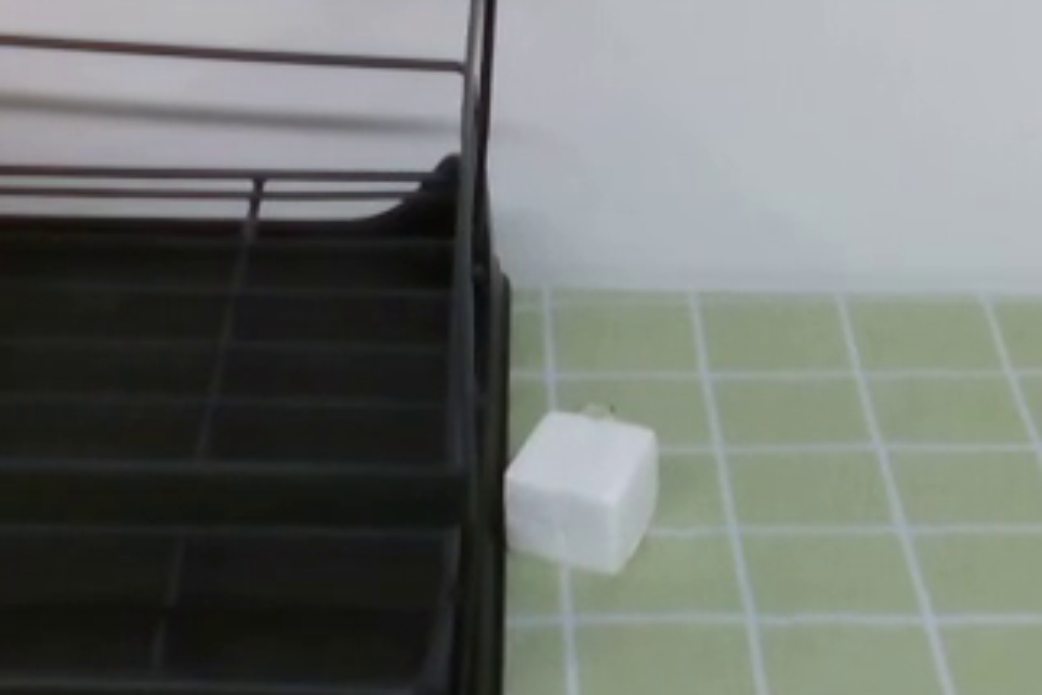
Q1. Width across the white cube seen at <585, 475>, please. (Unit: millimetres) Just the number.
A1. 43

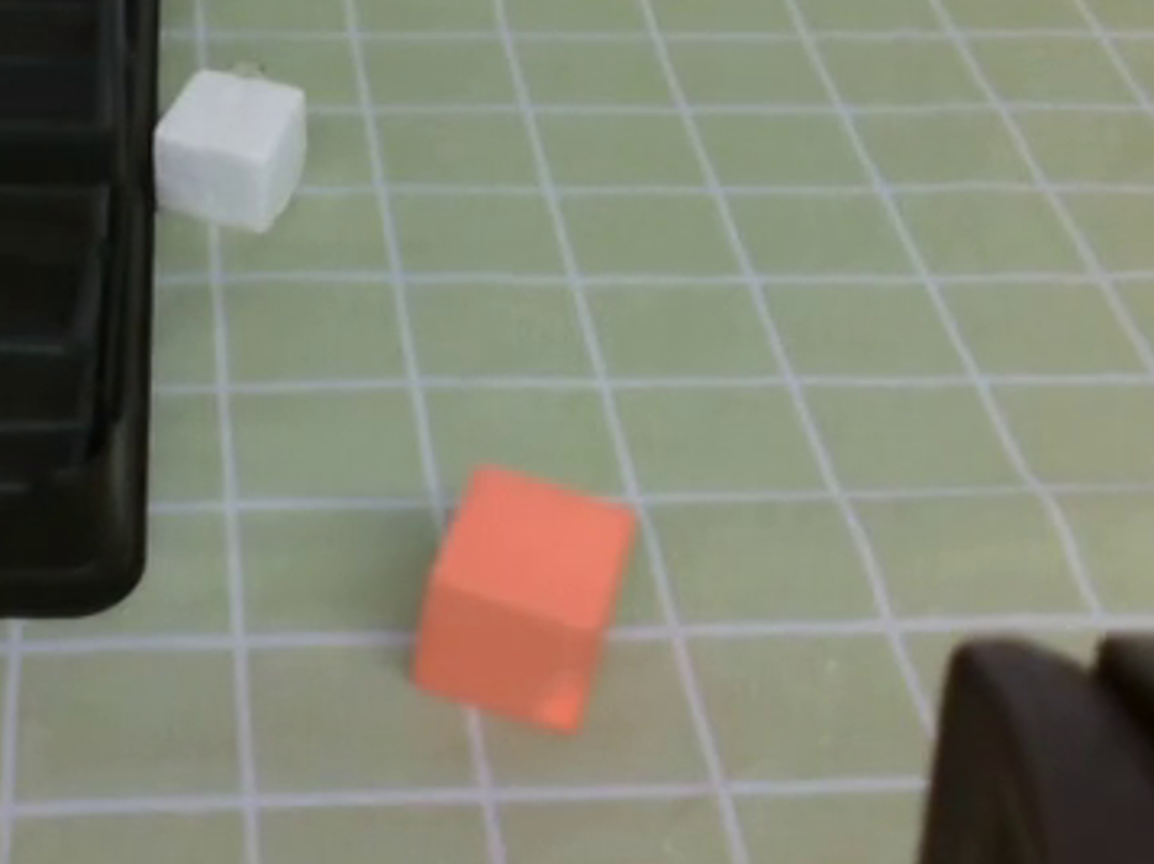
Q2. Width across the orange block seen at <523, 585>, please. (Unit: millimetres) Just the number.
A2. 37

